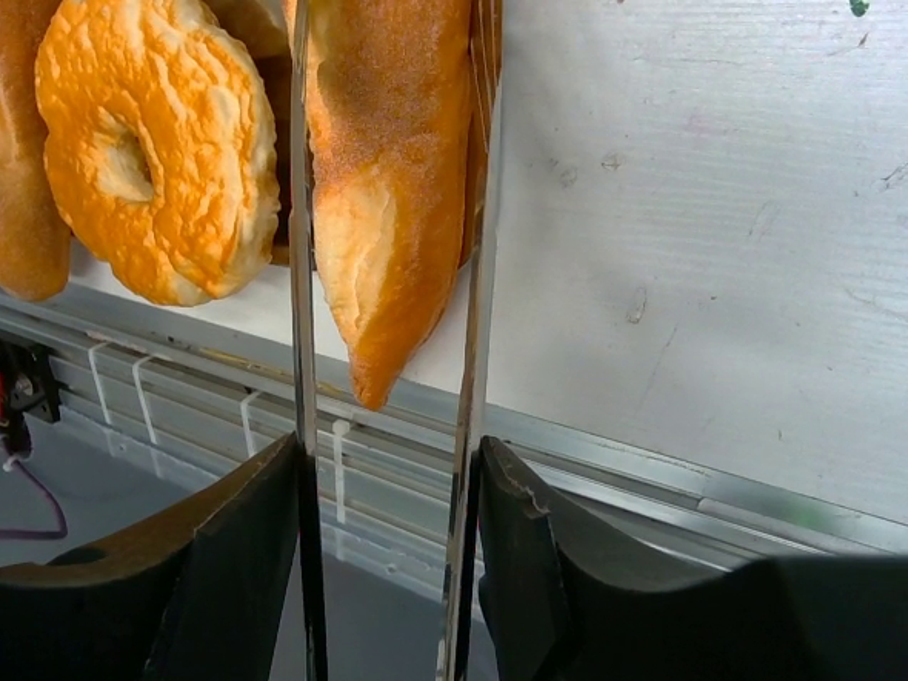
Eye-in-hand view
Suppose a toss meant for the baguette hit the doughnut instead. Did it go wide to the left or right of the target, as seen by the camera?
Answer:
left
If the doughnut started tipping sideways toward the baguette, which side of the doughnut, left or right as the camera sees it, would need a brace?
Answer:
right
